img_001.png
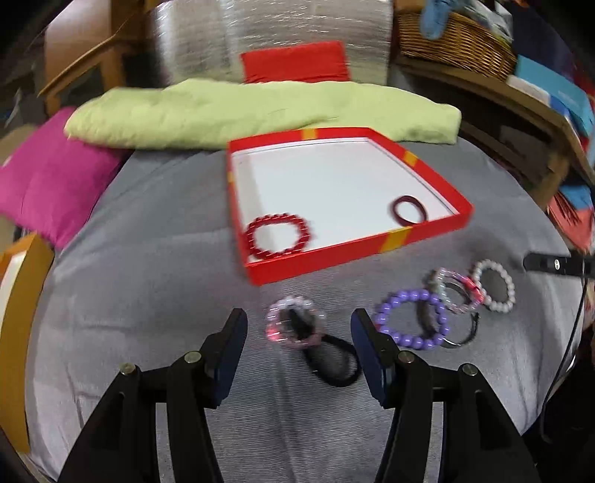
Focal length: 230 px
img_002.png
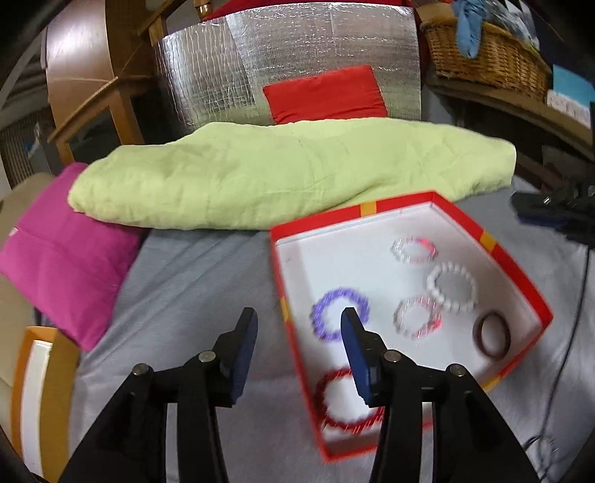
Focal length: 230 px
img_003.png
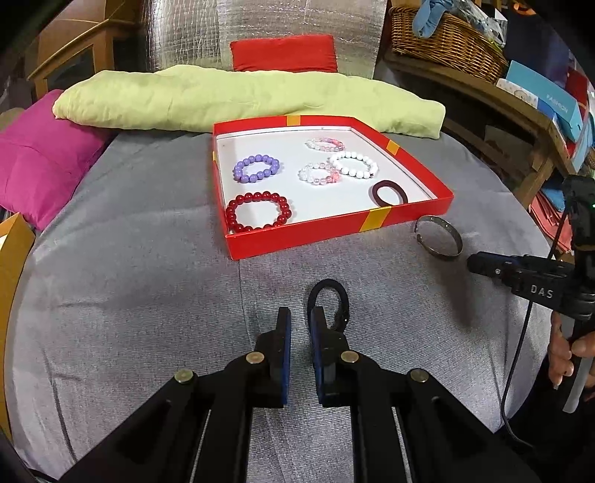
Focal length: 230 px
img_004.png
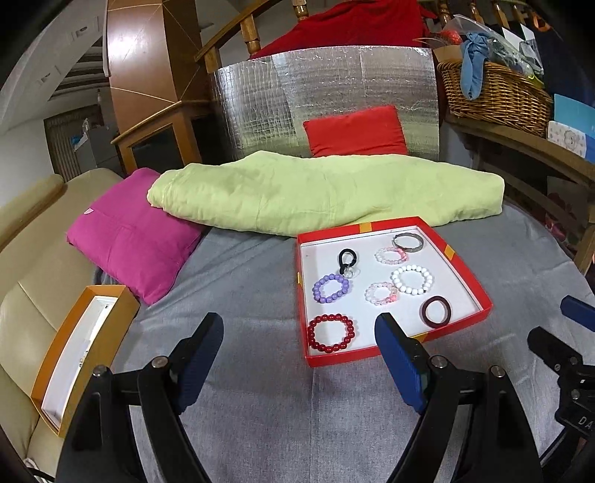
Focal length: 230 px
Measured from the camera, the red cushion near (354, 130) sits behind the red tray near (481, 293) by fifty-seven centimetres.
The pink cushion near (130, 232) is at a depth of forty-three centimetres.
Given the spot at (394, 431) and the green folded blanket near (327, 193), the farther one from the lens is the green folded blanket near (327, 193).
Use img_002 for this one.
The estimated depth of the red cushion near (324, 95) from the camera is sixty-four centimetres.
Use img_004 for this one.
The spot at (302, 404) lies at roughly twenty-two centimetres from the camera.
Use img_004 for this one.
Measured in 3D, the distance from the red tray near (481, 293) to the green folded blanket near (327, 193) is thirty-five centimetres.
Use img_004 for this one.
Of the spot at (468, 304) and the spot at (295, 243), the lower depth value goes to the spot at (468, 304).
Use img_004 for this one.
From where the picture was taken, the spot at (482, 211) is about forty-two centimetres away.
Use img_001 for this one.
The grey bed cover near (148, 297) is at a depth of seventeen centimetres.
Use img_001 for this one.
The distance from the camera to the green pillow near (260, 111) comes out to thirty-four centimetres.
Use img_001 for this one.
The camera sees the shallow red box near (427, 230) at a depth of twenty centimetres.
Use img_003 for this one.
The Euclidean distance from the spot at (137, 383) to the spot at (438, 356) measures twenty-three centimetres.
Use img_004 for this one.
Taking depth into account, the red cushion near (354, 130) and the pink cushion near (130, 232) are eighty-seven centimetres apart.
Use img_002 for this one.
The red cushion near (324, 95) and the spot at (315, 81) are seven centimetres apart.
